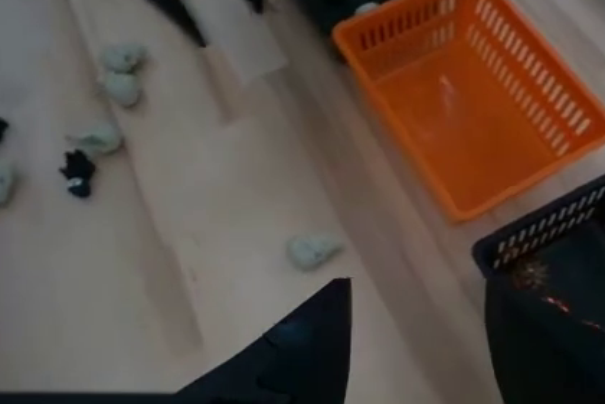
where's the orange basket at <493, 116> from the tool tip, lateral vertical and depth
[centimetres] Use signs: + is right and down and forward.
(7.8, -0.6, 24.6)
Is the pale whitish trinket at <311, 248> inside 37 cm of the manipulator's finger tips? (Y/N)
Y
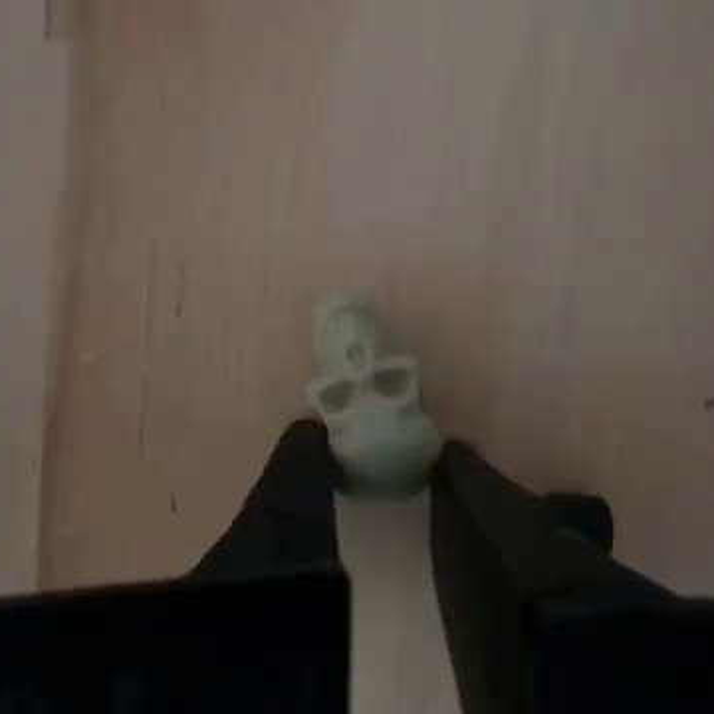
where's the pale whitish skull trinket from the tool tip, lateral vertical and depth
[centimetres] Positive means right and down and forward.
(-1.0, -1.9, -0.8)
